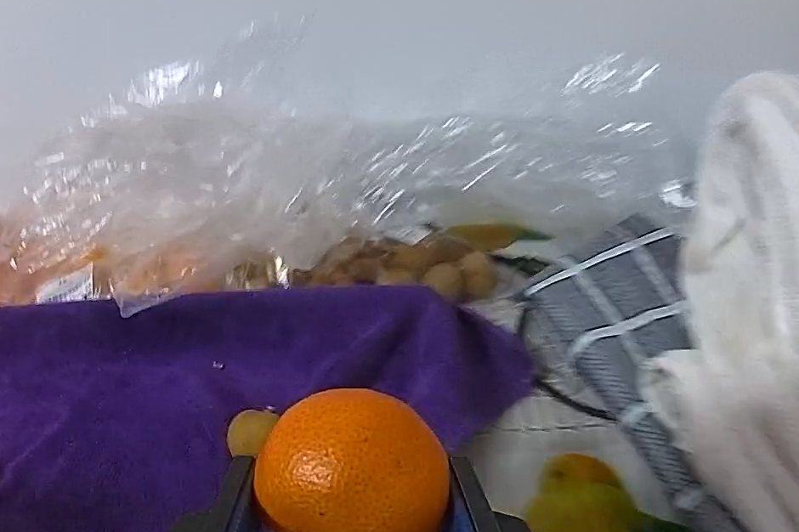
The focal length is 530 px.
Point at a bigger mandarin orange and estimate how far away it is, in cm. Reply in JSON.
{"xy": [351, 471], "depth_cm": 9.5}
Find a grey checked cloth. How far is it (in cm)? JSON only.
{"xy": [602, 309], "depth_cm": 22.9}
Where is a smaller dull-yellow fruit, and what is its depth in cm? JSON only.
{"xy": [247, 428], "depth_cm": 21.5}
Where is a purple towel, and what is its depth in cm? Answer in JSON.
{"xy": [87, 421], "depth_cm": 25.7}
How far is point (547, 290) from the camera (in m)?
0.247
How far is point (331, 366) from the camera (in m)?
0.246
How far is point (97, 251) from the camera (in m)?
0.317
